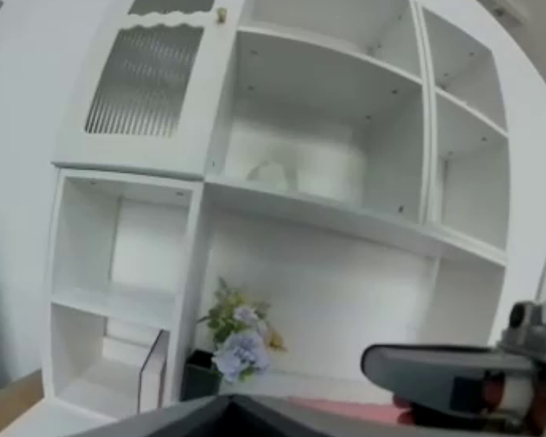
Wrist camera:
> Point to a book, then give the depth in centimetres. If something is missing from the image, reply "unknown".
column 153, row 371, 30 cm
